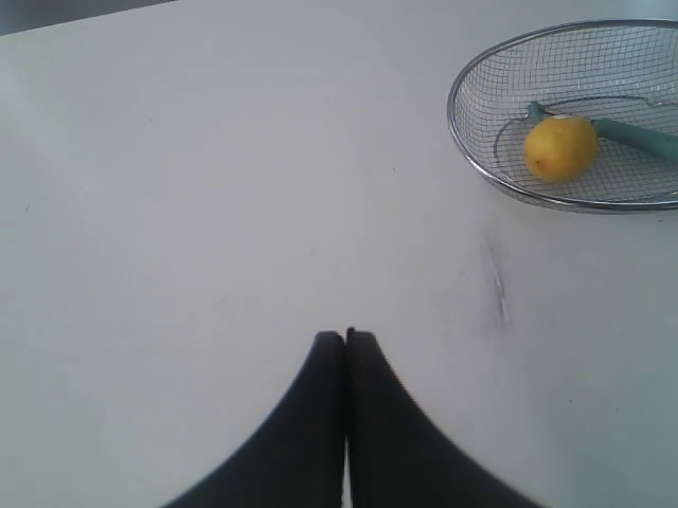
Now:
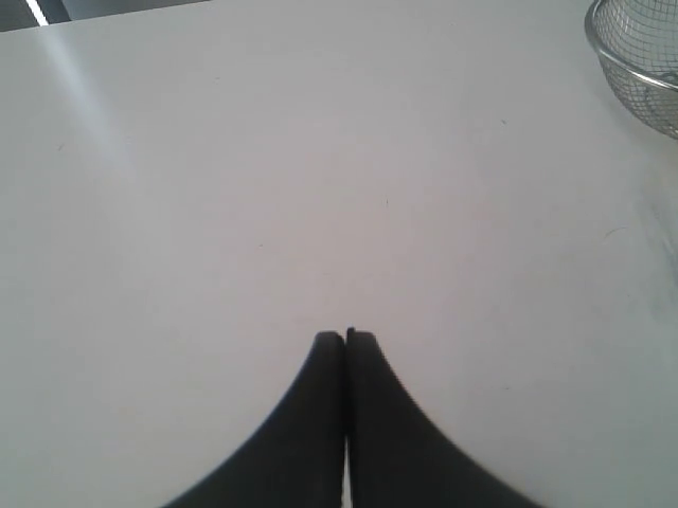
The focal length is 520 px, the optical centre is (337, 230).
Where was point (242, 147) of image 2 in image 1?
[190, 202]
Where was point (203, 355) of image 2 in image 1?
[198, 396]
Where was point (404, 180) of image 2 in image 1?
[323, 232]
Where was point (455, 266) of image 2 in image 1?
[362, 309]
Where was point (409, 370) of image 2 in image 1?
hidden
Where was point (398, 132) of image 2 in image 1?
[316, 181]
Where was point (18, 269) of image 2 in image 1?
[35, 337]
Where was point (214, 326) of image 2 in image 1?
[201, 373]
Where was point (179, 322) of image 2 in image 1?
[175, 372]
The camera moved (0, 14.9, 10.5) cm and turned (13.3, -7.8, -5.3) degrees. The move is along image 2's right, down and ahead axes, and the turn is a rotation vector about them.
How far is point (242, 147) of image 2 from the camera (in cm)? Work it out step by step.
Same point in image 1: (190, 202)
Lens distortion: small
Without the rotation = (190, 202) rotated by (-13.3, 7.8, 5.3) degrees = (261, 313)
Parallax in y = 313 − 147 = 166 px
Pixels from centre = 313 − 230 = 83 px
Depth = (focal length × move down − pixels from centre × move ahead) / parallax = (520 × 14.9 − 83 × 10.5) / 166 = (7748 − 871.5) / 166 = 6876.5 / 166 = 41.4 cm
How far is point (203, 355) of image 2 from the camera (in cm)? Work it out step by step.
Same point in image 1: (198, 396)
Lens distortion: small
Without the rotation = (198, 396) rotated by (-13.3, 7.8, 5.3) degrees = (240, 523)
Parallax in y = 523 − 355 = 168 px
Pixels from centre = 523 − 230 = 293 px
Depth = (focal length × move down − pixels from centre × move ahead) / parallax = (520 × 14.9 − 293 × 10.5) / 168 = (7748 − 3076.5) / 168 = 4671.5 / 168 = 27.8 cm
